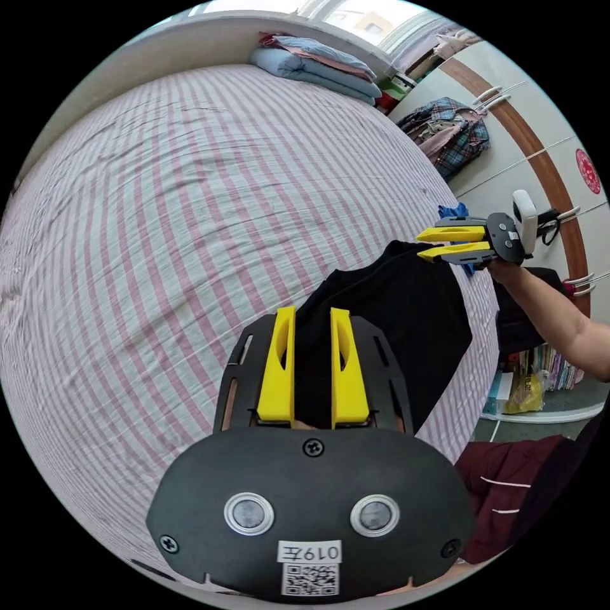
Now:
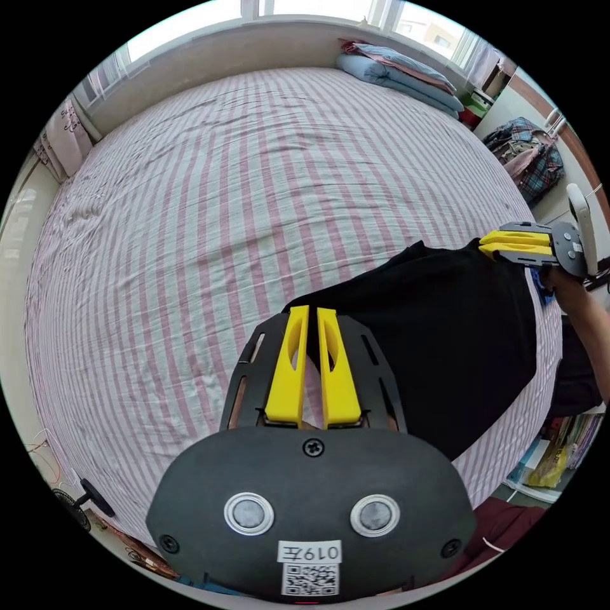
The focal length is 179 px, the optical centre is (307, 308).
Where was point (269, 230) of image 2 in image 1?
[182, 296]
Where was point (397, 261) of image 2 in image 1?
[315, 296]
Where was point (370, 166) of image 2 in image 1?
[277, 188]
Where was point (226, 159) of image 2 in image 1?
[122, 209]
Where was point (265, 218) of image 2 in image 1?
[174, 283]
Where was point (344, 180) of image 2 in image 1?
[249, 214]
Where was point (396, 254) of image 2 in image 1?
[314, 290]
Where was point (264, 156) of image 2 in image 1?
[160, 200]
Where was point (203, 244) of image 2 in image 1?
[123, 326]
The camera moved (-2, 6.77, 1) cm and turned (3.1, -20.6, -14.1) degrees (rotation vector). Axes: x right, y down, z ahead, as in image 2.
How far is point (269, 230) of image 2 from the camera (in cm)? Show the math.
Match in image 1: (182, 296)
Lens distortion: too large to triangulate
Depth ~ 20.6 cm
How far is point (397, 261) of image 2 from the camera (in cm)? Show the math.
Match in image 1: (315, 296)
Lens distortion: too large to triangulate
Depth ~ 20.4 cm
